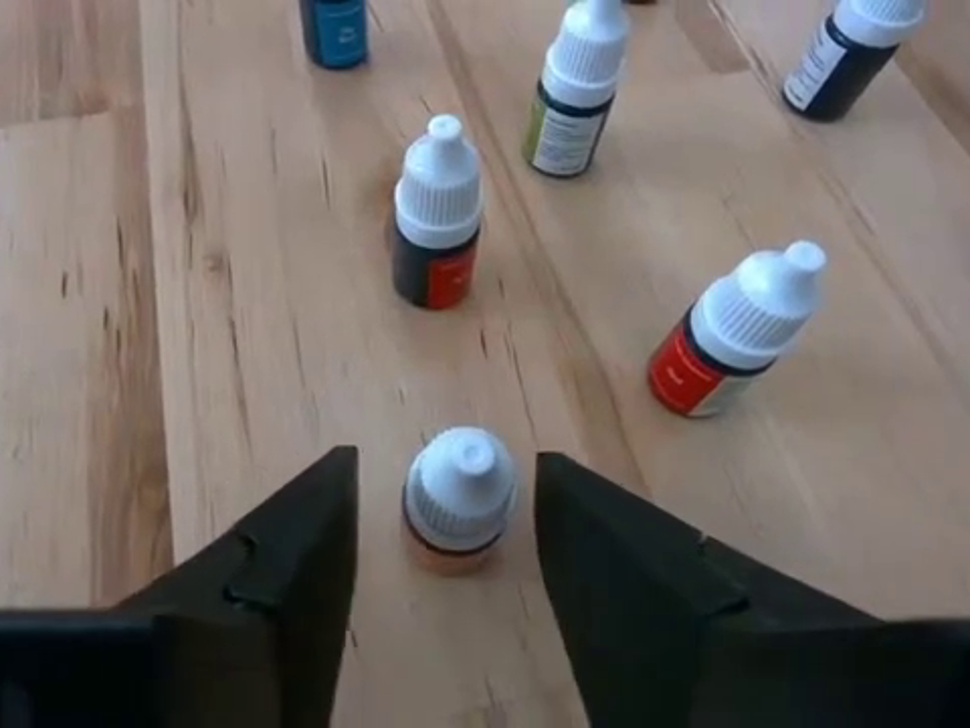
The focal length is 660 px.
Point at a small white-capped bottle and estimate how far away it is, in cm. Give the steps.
Location: (585, 53)
Edges: (539, 76), (614, 95)
Span in the image = √((614 − 539)² + (95 − 76)²) = 77 px
Actual span ≈ 1.8 cm
Depth = focal length × actual span / span in the image = 660 × 1.8 / 77 = 15.4 cm
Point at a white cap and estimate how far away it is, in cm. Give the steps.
Location: (437, 191)
Edges: (438, 116), (438, 247)
Span in the image = 247 − 116 = 131 px
Actual span ≈ 2.6 cm
Depth = focal length × actual span / span in the image = 660 × 2.6 / 131 = 13.1 cm
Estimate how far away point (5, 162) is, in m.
0.176
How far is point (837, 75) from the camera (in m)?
0.170
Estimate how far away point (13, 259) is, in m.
0.162
